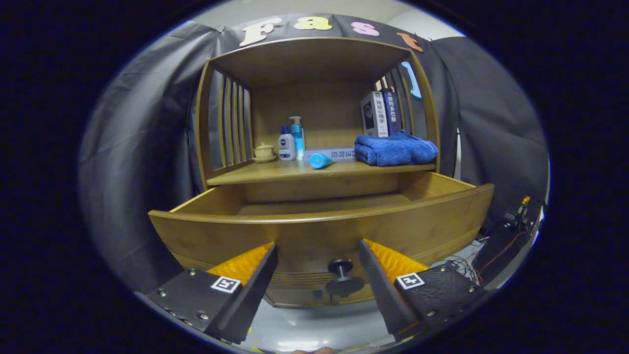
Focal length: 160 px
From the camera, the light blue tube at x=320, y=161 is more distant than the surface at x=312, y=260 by 16.3 cm.
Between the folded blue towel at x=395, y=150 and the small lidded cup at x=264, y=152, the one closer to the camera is the folded blue towel.
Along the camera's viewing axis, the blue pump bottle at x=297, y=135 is 53.2 cm out.
